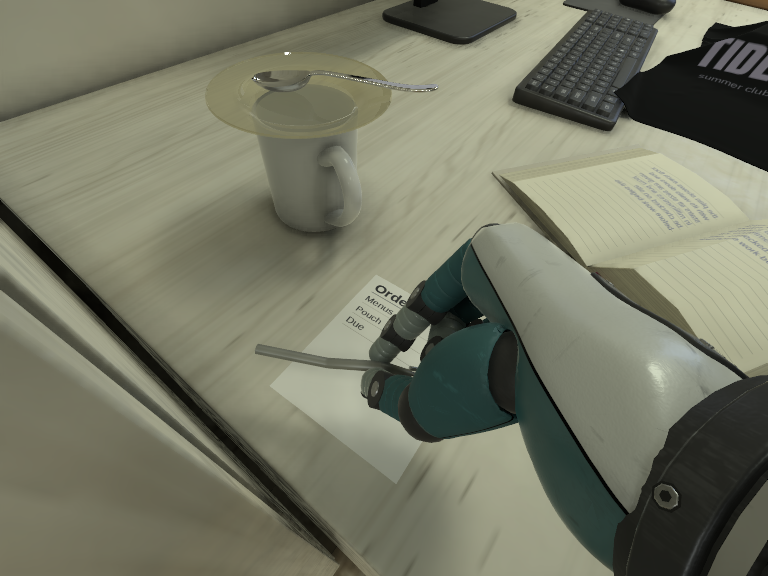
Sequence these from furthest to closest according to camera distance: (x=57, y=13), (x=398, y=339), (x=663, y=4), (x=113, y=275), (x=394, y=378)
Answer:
(x=663, y=4) → (x=57, y=13) → (x=113, y=275) → (x=398, y=339) → (x=394, y=378)

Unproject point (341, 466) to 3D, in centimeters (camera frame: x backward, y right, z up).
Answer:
(-21.6, -2.5, -10.4)

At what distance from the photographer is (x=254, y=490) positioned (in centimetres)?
18.9

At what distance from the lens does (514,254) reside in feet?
0.369

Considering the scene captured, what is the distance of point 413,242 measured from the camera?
33.3 centimetres

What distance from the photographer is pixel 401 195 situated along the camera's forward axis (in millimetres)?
373

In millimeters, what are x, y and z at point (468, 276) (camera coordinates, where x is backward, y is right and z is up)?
(-126, 29, 4)

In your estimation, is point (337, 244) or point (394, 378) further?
point (337, 244)

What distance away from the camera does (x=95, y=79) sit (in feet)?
1.560

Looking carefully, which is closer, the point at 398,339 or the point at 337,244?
the point at 398,339

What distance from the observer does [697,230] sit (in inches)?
13.74

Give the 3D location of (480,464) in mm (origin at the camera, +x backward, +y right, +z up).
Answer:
(-220, 57, -105)

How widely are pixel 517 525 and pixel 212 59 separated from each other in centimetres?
66.6

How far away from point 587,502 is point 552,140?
1.563 feet

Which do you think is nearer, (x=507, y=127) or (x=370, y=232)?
(x=370, y=232)

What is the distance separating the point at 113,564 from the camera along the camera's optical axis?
0.274 feet

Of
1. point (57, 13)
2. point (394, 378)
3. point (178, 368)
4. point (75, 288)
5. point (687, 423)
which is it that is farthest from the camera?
point (75, 288)

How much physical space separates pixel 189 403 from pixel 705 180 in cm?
112.5

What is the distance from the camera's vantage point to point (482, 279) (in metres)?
0.118

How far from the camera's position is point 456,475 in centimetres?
21.6

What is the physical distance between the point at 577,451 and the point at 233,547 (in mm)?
142

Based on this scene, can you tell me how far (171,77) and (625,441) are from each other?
0.635 metres

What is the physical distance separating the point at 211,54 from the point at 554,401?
678 millimetres
